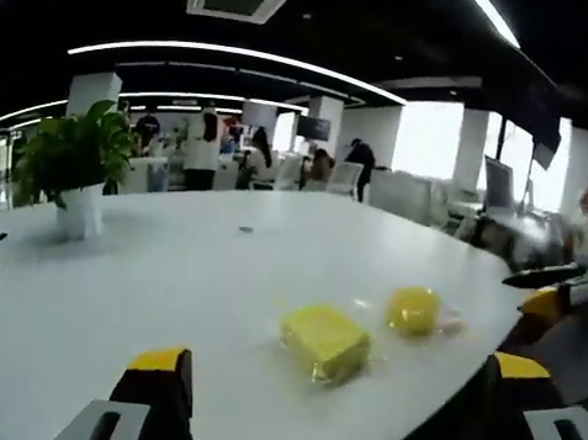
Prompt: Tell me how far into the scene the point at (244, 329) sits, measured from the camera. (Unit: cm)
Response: Maybe 30.8 centimeters.

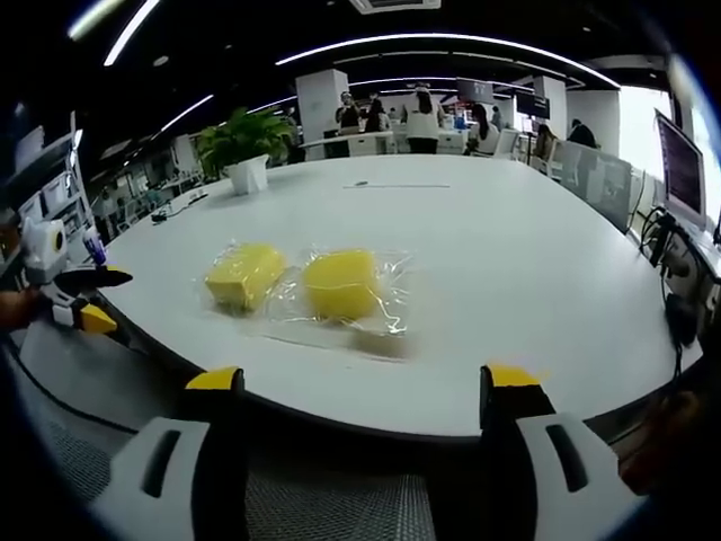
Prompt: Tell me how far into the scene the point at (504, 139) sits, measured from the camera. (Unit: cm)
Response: Maybe 198.2 centimeters.

